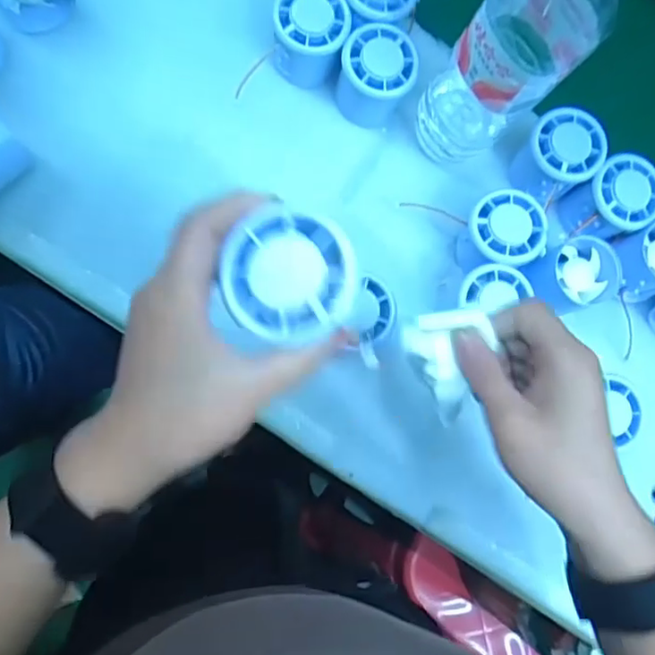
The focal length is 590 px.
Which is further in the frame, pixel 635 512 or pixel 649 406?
pixel 649 406

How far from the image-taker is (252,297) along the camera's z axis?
9.44 inches

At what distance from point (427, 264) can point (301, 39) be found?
0.624 feet

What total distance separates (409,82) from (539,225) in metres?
0.139

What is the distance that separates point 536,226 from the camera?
0.423 metres

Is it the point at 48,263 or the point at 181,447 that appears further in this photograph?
the point at 48,263

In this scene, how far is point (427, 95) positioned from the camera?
0.458m

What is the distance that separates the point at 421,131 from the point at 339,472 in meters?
0.274

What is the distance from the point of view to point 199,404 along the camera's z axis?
23.0 cm

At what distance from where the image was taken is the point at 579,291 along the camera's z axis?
43.5cm

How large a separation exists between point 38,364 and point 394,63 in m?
0.330

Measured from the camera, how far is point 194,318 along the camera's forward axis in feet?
0.731

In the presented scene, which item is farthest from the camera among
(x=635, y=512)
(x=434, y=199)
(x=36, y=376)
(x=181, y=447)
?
(x=434, y=199)

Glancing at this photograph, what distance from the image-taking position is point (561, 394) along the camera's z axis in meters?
0.257

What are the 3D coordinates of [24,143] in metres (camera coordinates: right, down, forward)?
(-0.221, -0.134, 0.431)

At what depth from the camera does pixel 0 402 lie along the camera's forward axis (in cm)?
38.1

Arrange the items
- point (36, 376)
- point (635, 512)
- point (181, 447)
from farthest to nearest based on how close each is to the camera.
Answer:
point (36, 376), point (635, 512), point (181, 447)

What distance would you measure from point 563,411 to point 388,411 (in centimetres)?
20.3

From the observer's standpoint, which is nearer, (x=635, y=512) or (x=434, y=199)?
(x=635, y=512)

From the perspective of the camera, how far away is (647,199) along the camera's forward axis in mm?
439

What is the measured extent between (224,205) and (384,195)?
263 mm

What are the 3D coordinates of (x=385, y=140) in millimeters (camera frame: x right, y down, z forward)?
(47, -151, 477)

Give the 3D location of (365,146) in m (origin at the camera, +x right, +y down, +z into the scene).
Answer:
(0.031, -0.146, 0.476)
